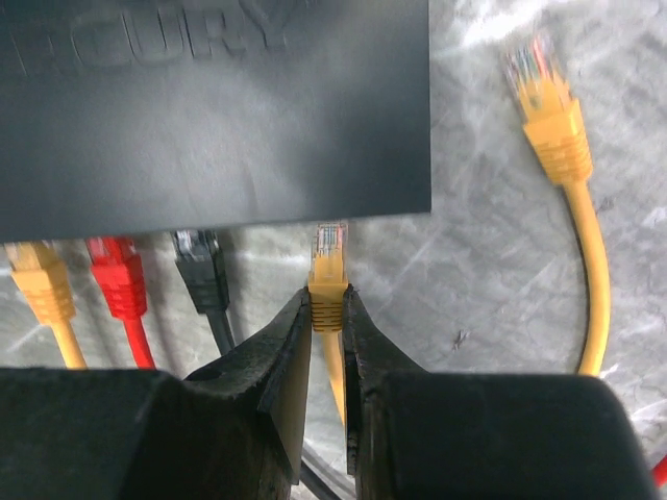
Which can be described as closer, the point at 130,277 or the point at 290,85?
the point at 290,85

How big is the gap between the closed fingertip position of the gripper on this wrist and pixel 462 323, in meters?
0.051

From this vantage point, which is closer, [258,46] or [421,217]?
[258,46]

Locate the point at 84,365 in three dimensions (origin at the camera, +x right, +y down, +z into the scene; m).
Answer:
(-0.100, 0.046, 0.158)

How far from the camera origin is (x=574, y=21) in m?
0.112

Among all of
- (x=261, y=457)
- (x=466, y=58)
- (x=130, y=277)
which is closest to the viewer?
(x=261, y=457)

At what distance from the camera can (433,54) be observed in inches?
4.62

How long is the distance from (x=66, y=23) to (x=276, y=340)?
0.091 meters

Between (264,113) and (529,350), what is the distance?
12.7cm

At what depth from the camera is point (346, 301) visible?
0.421 feet

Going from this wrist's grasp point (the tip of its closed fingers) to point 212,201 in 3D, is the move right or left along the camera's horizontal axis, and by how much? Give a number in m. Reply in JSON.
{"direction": "left", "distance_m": 0.030}

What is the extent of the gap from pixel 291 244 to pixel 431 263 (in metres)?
0.050

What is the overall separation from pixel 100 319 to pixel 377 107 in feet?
0.449

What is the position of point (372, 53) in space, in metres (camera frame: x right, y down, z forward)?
(0.007, -0.046, 0.096)

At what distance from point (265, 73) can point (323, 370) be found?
11.3 cm

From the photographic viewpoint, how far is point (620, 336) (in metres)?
0.150

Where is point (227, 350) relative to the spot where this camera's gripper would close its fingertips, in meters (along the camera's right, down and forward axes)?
(-0.036, 0.019, 0.001)

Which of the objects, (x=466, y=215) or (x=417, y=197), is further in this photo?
(x=466, y=215)

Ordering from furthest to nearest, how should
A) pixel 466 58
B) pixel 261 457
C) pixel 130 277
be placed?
1. pixel 130 277
2. pixel 466 58
3. pixel 261 457

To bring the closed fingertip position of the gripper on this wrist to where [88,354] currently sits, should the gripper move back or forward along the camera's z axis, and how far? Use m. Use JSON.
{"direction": "forward", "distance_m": 0.021}

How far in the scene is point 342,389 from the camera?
0.523 ft

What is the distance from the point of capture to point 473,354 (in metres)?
0.157

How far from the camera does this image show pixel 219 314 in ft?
0.468

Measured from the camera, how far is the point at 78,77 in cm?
10.2

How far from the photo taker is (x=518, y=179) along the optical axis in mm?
130

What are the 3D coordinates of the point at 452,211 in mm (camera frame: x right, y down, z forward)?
(37, -12, 136)
